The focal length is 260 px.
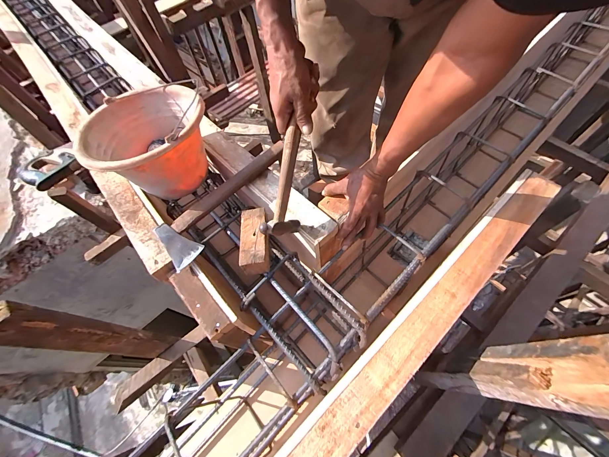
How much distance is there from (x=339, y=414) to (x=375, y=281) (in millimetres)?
507

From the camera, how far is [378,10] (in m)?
0.396

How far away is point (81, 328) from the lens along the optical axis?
20.71 inches

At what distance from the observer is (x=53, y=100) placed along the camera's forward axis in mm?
802

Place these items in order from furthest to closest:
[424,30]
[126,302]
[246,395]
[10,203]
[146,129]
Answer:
[126,302]
[10,203]
[246,395]
[146,129]
[424,30]

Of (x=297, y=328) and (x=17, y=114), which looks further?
(x=17, y=114)

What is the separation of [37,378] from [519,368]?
2.264 meters

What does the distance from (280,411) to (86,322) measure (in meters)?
0.436

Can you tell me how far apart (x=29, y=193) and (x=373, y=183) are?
5.221 feet

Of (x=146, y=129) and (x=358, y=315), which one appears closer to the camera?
(x=358, y=315)

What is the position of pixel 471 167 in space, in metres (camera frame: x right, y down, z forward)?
(0.649, -0.238, 1.011)

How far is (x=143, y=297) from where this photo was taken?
70.37 inches

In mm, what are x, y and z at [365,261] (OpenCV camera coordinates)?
(205, 111, 881)

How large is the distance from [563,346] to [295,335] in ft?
1.993

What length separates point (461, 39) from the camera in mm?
272

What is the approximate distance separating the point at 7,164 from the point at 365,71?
1.821 meters

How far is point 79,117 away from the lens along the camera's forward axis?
29.42 inches

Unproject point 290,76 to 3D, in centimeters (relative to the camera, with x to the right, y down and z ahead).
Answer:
(-2.1, -22.1, 38.0)

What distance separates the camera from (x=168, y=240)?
0.497 metres

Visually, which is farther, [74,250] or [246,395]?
[74,250]

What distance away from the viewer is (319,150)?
62.9 centimetres

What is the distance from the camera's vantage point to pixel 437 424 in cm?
61.5

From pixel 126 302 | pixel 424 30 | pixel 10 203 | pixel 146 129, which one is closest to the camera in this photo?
pixel 424 30
